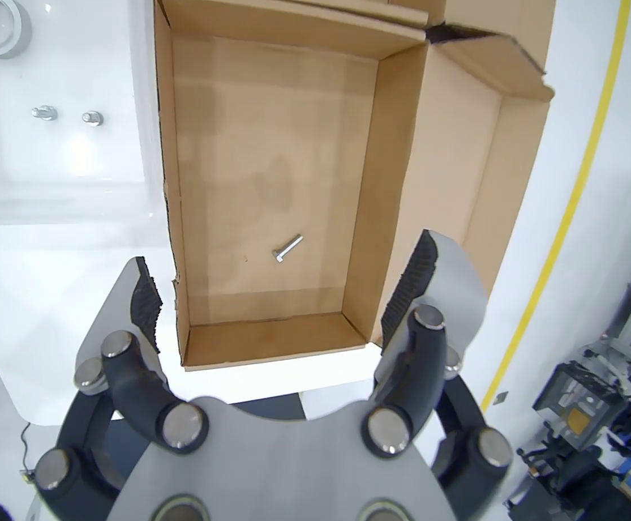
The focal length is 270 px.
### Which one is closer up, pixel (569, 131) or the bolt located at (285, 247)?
the bolt located at (285, 247)

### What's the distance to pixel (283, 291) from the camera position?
13.6 inches

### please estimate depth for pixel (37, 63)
7.1 inches

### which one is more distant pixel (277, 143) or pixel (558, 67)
pixel (558, 67)

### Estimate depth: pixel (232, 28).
7.9 inches

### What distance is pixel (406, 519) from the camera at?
1.9 inches

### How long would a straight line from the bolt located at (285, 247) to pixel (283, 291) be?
2.4 inches

